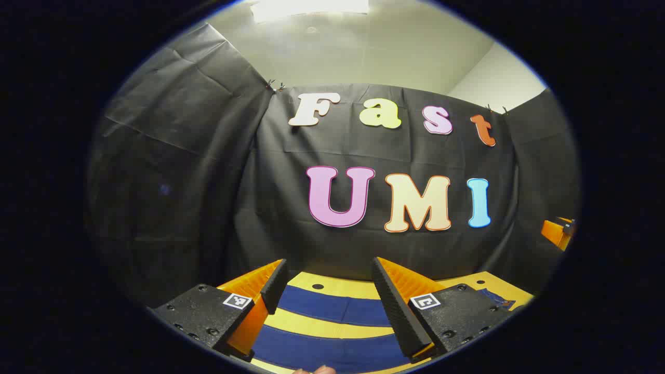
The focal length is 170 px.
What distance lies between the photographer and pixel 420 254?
0.66 m

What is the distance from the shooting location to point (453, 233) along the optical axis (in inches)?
24.97

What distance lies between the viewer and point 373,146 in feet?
2.53

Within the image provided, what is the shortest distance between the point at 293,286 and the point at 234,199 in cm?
59.0

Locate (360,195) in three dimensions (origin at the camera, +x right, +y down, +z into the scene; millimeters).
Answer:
(123, 25, 735)

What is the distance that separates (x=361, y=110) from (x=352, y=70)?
34.77 inches

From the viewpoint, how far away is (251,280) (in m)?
0.10

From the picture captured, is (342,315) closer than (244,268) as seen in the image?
Yes

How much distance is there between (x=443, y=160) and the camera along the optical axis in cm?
69.7

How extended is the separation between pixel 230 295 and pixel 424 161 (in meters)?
0.85

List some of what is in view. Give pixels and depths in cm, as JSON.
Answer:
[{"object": "yellow table", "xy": [337, 284], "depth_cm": 67.9}]

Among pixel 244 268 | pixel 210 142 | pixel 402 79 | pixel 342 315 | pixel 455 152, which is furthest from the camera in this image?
pixel 402 79

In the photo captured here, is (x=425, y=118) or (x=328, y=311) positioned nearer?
(x=328, y=311)

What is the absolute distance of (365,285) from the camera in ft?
2.20

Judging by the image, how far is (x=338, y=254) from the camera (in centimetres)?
74.3

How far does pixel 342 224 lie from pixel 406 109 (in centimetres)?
79.0

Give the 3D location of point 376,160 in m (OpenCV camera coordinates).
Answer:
(0.208, -0.158, 0.755)

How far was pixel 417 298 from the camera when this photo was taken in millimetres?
66
